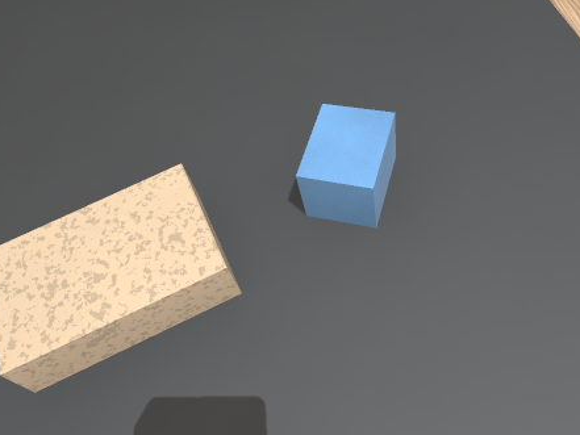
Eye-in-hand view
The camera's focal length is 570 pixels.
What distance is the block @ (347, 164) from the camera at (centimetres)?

23.9

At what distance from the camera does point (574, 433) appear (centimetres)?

20.0

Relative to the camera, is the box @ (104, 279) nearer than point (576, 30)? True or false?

true

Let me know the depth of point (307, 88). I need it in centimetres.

30.9

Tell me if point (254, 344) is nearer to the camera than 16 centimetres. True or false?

false

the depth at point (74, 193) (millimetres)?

298

